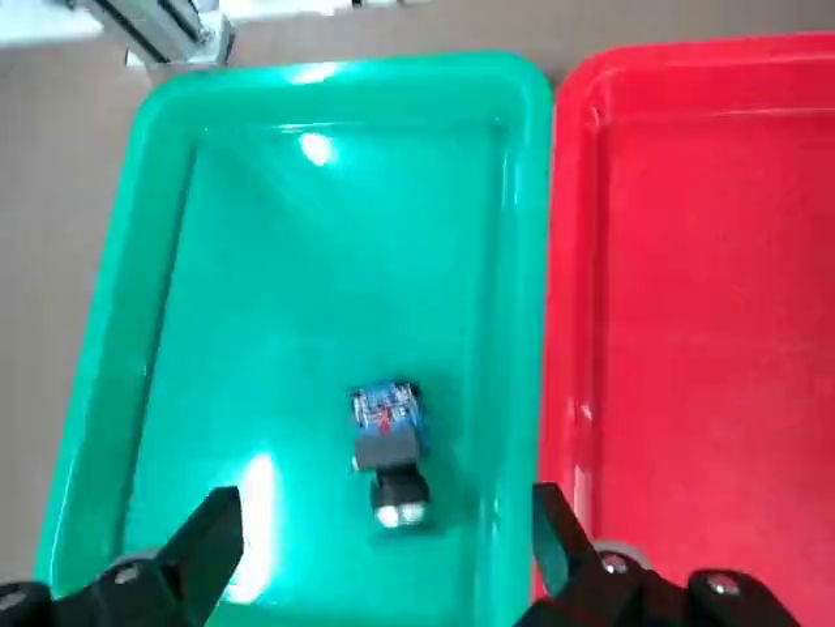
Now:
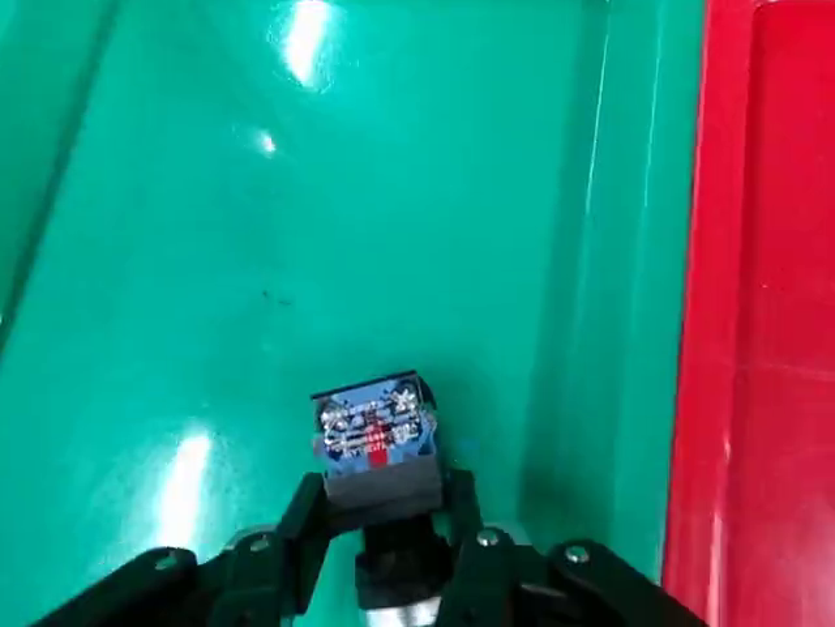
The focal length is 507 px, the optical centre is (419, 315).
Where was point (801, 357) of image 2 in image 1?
[633, 363]
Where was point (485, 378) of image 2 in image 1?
[439, 393]
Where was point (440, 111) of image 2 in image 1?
[401, 222]
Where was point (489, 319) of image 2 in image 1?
[440, 356]
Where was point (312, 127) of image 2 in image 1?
[322, 240]
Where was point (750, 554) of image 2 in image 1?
[603, 487]
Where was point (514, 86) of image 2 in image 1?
[447, 201]
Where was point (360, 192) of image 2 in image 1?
[355, 280]
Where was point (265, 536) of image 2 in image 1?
on the gripper
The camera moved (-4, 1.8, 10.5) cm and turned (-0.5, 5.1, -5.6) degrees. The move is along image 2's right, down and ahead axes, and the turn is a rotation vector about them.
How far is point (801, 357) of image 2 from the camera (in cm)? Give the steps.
Same point in image 1: (633, 363)
Lens distortion: small
With the camera's turn undone = (633, 363) rotated by (0.5, -5.1, 5.6) degrees = (576, 375)
Disparity in x = 576 - 801 = -225 px
Pixels from centre = 576 - 419 = 157 px
Depth = (focal length * move right - pixels from centre * move ahead) / disparity = (507 * (-4) - 157 * 10.5) / (-225) = (-2028 - 1648.5) / (-225) = -3676.5 / (-225) = 16.3 cm
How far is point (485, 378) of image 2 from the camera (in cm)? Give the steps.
Same point in image 1: (439, 393)
Lens distortion: small
With the camera's turn undone = (439, 393) rotated by (0.5, -5.1, 5.6) degrees = (386, 388)
Disparity in x = 386 - 485 = -99 px
Pixels from centre = 386 - 419 = -33 px
Depth = (focal length * move right - pixels from centre * move ahead) / disparity = (507 * (-4) - (-33) * 10.5) / (-99) = (-2028 - (-346.5)) / (-99) = -1681.5 / (-99) = 17.0 cm
